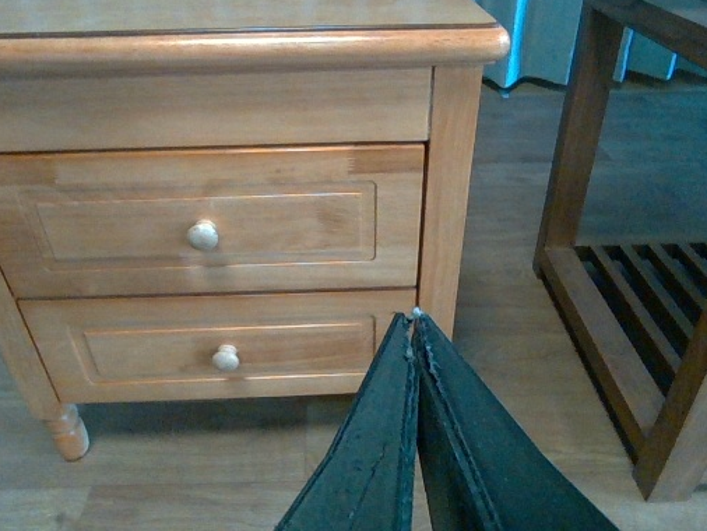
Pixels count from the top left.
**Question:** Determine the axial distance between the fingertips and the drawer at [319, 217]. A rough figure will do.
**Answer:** Around 33 centimeters to go.

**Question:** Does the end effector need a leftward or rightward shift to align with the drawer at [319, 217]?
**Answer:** From what I can see, left.

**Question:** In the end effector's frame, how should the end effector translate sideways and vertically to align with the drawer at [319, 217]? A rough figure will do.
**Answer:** Move 4 centimeters to the left and 18 centimeters down.

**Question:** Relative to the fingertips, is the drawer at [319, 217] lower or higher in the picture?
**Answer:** In the picture, the drawer at [319, 217] appears higher than the fingertips.

